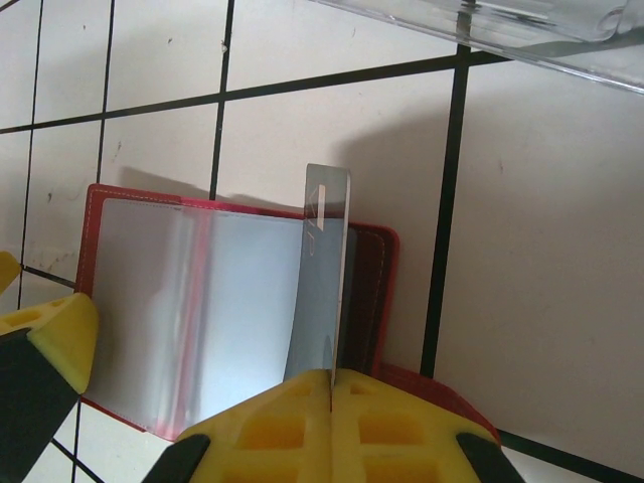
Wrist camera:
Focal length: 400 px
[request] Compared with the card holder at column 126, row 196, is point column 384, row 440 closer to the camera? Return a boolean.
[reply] True
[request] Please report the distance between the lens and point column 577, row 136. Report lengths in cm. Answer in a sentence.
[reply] It's roughly 9 cm from the lens.
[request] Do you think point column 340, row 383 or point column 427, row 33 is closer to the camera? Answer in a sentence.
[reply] Point column 340, row 383 is closer to the camera.
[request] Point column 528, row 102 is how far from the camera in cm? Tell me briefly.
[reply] About 10 cm.
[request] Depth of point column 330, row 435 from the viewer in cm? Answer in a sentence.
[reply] That's 6 cm.
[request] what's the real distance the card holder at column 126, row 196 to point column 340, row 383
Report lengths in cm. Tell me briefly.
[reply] Somewhere around 15 cm.
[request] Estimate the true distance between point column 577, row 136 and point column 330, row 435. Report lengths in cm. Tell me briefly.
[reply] Looks like 9 cm.
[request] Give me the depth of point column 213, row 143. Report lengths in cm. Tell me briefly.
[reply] Depth: 17 cm.
